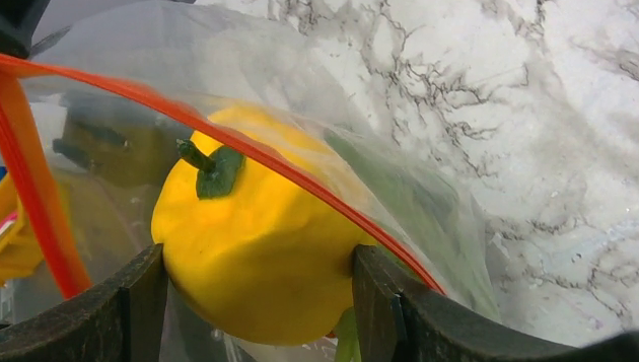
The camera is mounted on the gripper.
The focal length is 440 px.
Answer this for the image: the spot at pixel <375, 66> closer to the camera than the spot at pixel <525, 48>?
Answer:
No.
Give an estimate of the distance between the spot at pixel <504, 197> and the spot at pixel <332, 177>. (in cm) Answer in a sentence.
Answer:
Going straight from the spot at pixel <504, 197> to the spot at pixel <332, 177> covers 19.8 cm.
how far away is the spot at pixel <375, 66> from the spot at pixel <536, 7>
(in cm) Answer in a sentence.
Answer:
A straight line from the spot at pixel <536, 7> to the spot at pixel <375, 66> would be 12.4 cm long.
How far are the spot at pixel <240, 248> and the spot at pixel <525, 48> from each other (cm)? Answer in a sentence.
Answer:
Taking depth into account, the spot at pixel <240, 248> and the spot at pixel <525, 48> are 27.9 cm apart.
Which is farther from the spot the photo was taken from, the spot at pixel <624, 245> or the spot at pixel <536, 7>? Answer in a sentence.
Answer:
In this photo, of the spot at pixel <624, 245> and the spot at pixel <536, 7>, the more distant one is the spot at pixel <536, 7>.
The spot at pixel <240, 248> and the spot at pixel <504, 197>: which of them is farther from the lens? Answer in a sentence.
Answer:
As for the spot at pixel <240, 248> and the spot at pixel <504, 197>, the farther away is the spot at pixel <504, 197>.
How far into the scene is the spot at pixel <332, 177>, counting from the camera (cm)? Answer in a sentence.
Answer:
In camera coordinates, the spot at pixel <332, 177> has a depth of 13.9 cm.
